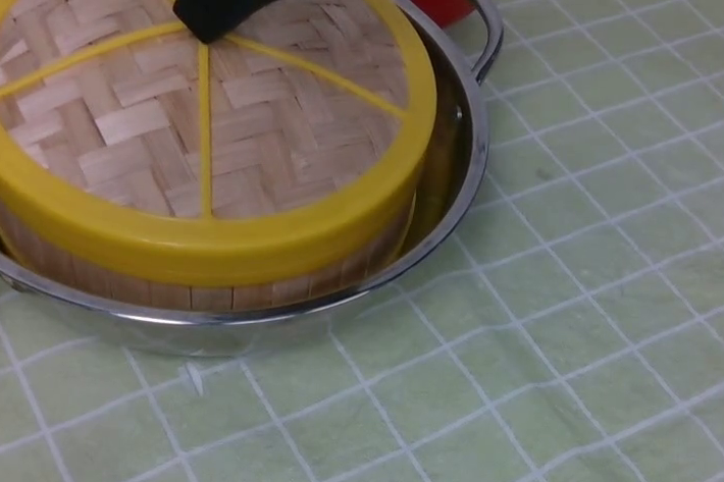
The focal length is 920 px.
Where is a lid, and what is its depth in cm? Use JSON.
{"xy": [211, 163], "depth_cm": 38.7}
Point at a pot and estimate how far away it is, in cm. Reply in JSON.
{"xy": [156, 329], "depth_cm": 37.6}
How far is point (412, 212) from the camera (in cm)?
45.5
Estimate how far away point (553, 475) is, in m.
0.435
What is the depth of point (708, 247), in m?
0.536
